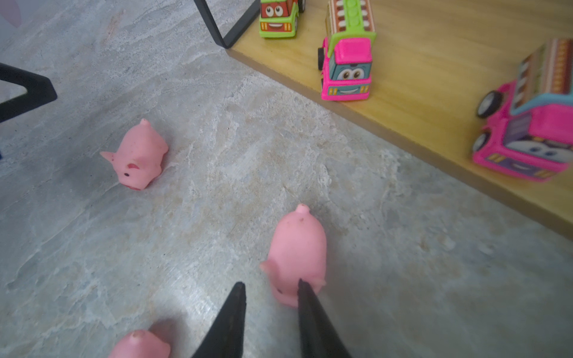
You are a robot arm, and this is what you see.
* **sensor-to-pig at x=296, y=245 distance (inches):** 4.0
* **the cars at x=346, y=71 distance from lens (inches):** 4.6
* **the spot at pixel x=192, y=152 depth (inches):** 6.6
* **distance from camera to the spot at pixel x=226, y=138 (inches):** 6.4
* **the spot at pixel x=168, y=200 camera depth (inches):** 6.2
